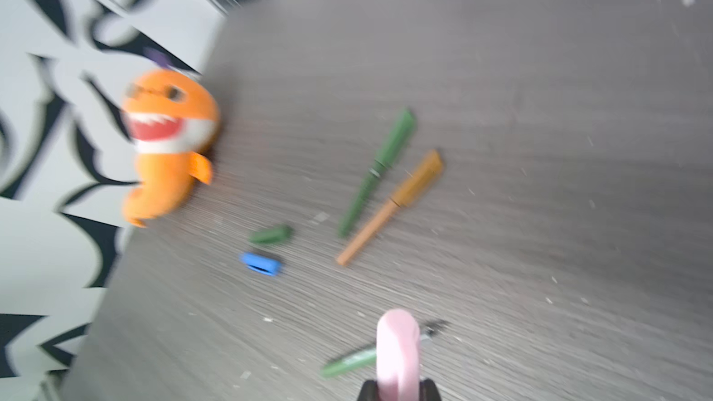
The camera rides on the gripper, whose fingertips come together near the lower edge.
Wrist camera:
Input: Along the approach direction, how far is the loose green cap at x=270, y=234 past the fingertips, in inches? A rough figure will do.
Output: 10 inches
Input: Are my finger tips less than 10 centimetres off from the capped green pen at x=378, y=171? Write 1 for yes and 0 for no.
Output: 0
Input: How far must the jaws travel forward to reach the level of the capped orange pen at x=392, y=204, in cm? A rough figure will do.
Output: 20 centimetres
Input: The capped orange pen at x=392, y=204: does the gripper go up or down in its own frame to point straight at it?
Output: down
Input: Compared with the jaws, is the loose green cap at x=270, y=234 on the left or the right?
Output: left
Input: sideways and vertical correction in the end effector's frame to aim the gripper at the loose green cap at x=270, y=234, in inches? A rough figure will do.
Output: left: 6 inches, then down: 3 inches
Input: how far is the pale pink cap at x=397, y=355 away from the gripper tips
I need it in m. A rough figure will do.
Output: 0.02 metres
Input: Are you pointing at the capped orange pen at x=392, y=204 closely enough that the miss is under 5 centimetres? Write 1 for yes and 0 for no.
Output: 1
